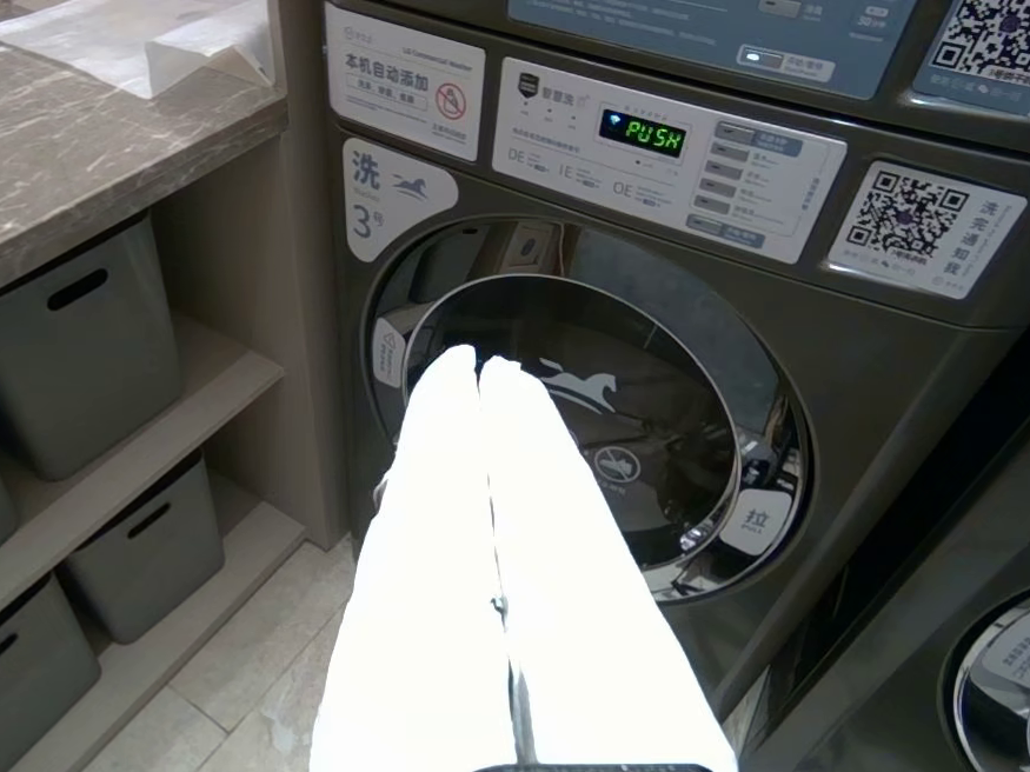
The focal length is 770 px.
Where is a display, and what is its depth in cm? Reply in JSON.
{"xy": [633, 131], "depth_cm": 62.0}
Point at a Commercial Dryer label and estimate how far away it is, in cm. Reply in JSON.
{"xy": [403, 74], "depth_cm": 71.9}
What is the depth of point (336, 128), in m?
0.813
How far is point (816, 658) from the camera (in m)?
0.948
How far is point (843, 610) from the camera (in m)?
0.889
